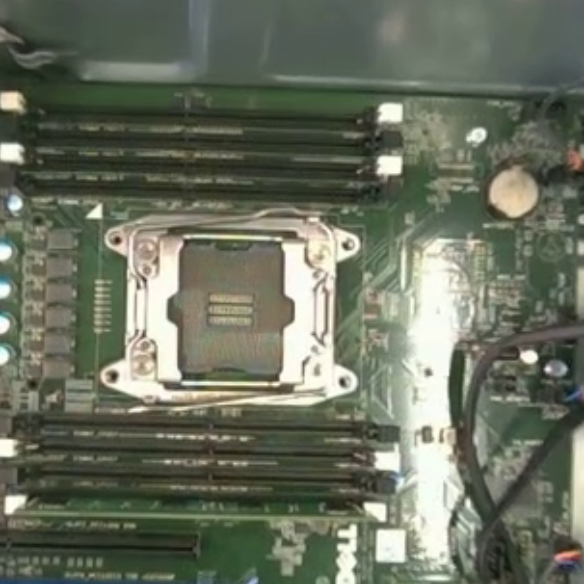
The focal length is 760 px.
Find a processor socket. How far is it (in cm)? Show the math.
Location: (230, 295)
Opposite edges: (128, 306), (334, 311)
Span in the image = √((334 - 128)² + (311 - 306)²) = 206 px
Real span ≈ 8.5 cm
Distance = focal length × real span / span in the image = 760 × 8.5 / 206 = 31.4 cm
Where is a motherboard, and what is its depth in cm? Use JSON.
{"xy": [170, 369], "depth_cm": 30.9}
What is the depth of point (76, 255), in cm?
31.4
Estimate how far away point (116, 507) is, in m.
0.31
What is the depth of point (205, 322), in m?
0.31
